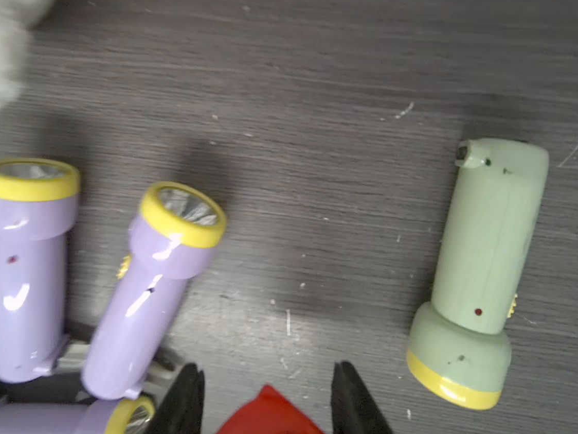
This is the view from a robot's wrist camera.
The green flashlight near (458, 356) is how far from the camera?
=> 165 millimeters.
